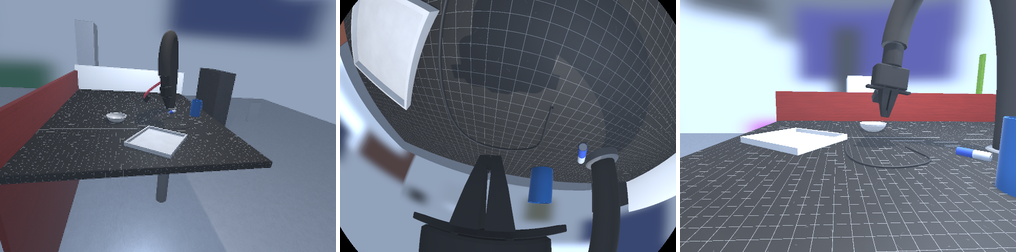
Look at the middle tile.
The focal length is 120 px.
I need to know which of the mug at (x=541, y=185) and the battery at (x=582, y=152) is farther from the camera. Use a full sentence.
Ranking the mug at (x=541, y=185) and the battery at (x=582, y=152) by depth, the farther comes out as the mug.
So how far is point (x=515, y=156) from the battery at (x=582, y=152)? Use cm. Use a full sentence.
The estimated distance from the battery at (x=582, y=152) to point (x=515, y=156) is 15.7 cm.
Can you estimate how far the mug at (x=541, y=185) is from point (x=532, y=152)? Use cm. Use a full sentence.
The vector from point (x=532, y=152) to the mug at (x=541, y=185) has a length of 10.4 cm.
